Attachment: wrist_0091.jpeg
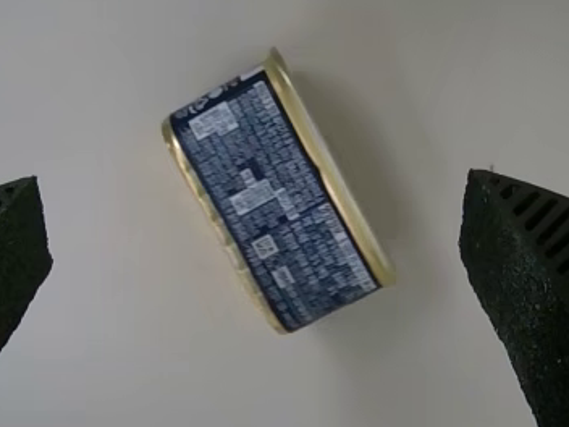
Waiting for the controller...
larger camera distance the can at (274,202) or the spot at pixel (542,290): The can at (274,202).
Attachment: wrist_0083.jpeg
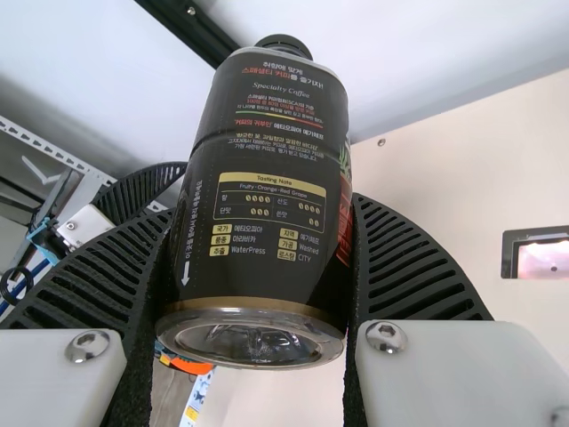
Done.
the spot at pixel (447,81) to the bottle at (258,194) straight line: 507 mm.
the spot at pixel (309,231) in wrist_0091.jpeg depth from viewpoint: 226 mm.
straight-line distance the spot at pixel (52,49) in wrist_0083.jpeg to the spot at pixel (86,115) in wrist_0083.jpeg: 244 mm.
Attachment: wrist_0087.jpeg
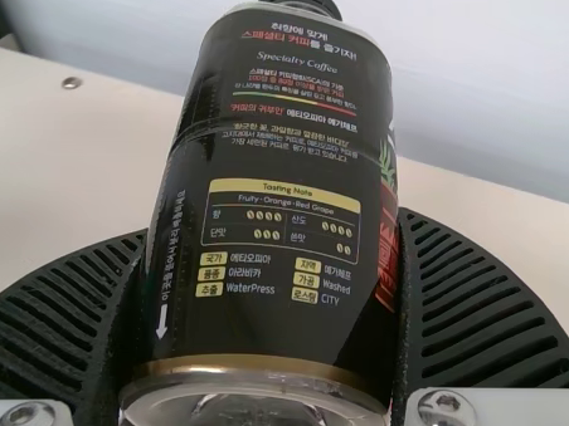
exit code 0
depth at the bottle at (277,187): 97 mm.
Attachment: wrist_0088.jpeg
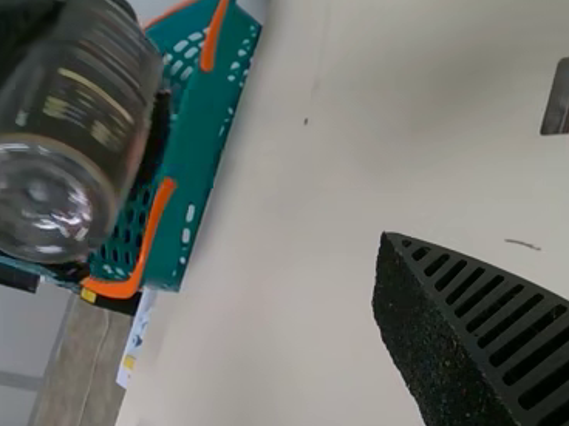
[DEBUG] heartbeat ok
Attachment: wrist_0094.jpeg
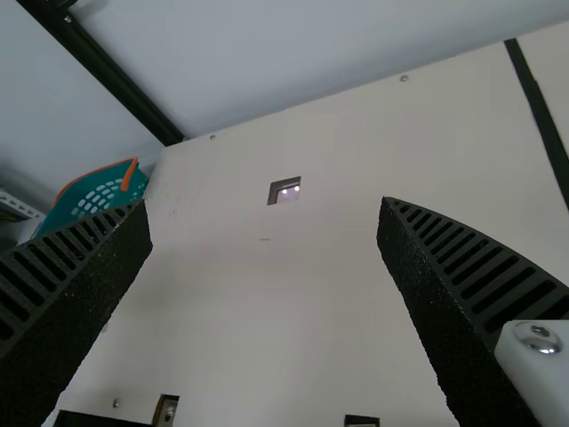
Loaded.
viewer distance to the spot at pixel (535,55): 523 mm.
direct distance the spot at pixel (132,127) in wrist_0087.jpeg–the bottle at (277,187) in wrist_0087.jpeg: 291 mm.
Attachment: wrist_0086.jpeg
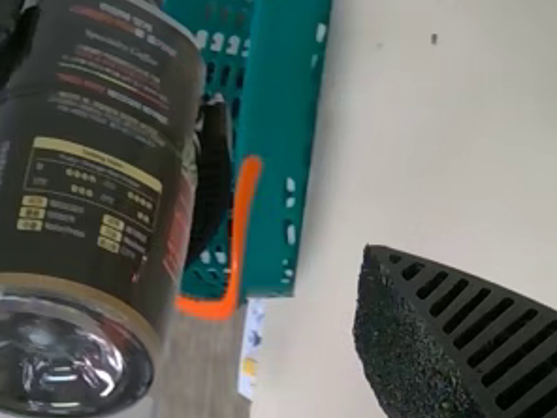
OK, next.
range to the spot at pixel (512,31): 439 mm.
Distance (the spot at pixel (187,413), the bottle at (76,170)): 2631 mm.
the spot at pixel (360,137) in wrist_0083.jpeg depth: 664 mm.
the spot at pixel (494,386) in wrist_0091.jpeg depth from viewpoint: 286 mm.
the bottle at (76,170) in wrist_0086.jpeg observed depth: 170 mm.
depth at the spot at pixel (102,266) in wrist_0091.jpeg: 282 mm.
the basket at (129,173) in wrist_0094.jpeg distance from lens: 803 mm.
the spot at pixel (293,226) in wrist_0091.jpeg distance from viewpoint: 226 mm.
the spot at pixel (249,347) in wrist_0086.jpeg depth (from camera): 1262 mm.
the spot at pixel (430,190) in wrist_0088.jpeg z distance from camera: 446 mm.
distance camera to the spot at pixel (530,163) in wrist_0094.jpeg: 438 mm.
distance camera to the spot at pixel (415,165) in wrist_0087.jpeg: 334 mm.
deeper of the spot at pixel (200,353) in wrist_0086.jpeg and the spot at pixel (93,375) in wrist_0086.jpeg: The spot at pixel (200,353) in wrist_0086.jpeg.
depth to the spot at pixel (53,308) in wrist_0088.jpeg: 2823 mm.
